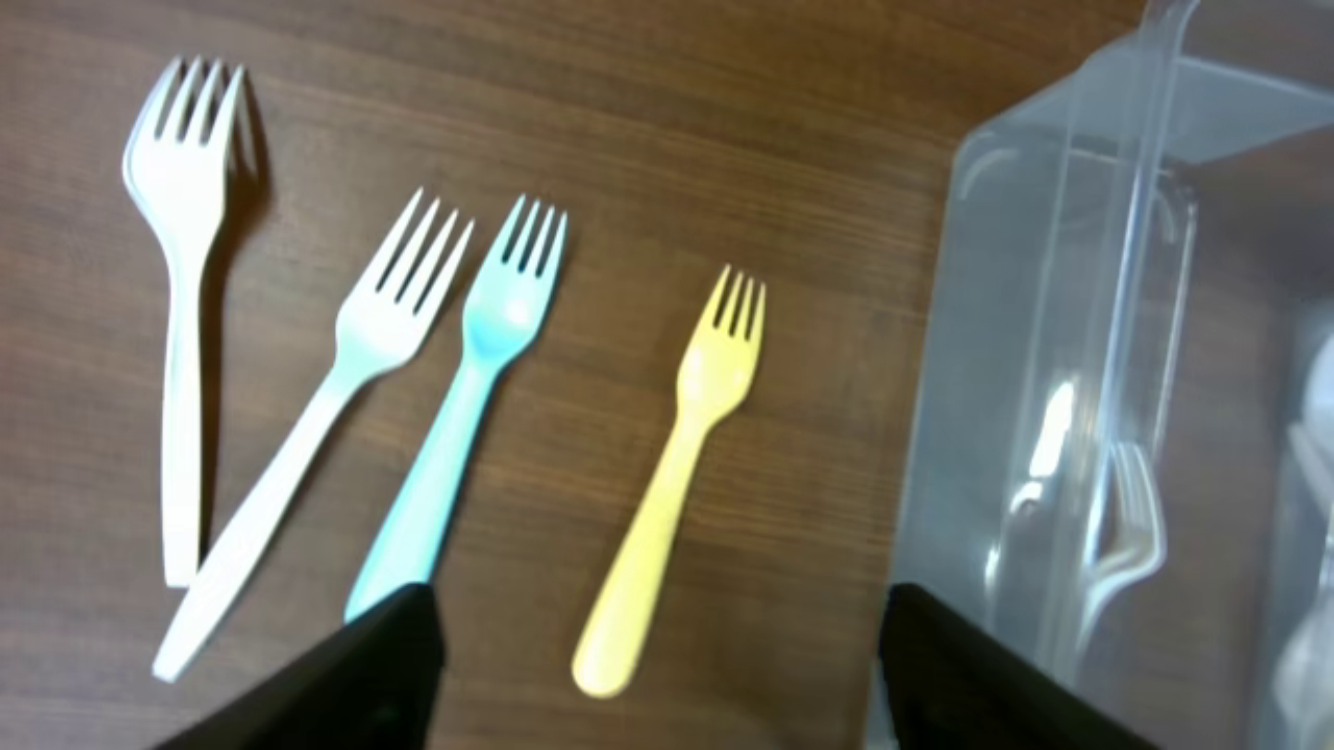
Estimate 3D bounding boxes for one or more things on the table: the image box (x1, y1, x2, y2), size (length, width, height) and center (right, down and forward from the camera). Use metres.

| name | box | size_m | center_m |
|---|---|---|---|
| white plastic fork | [123, 58, 244, 588] | [0.163, 0.027, 0.018] | [-0.150, -0.015, 0.207] |

